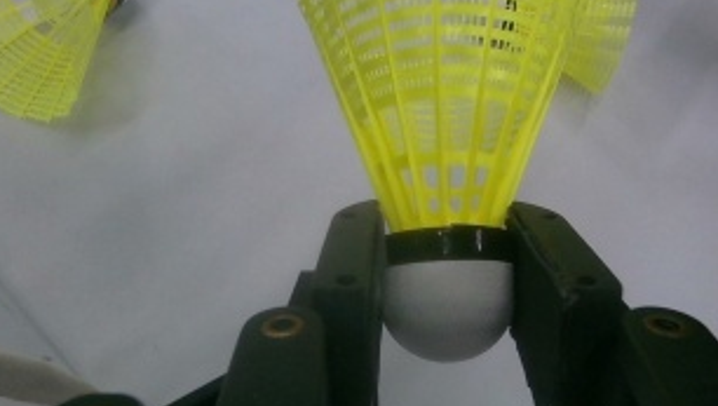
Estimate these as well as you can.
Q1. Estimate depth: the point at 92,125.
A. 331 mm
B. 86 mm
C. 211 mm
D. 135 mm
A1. C.

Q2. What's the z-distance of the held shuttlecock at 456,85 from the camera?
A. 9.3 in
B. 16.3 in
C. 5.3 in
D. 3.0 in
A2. D.

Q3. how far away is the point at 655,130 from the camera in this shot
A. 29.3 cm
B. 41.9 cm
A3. A.

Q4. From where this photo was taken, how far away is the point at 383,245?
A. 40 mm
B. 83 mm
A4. B.

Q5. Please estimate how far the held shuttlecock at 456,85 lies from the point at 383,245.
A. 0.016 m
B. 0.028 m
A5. B.

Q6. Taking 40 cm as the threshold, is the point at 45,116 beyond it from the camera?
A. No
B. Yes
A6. A.

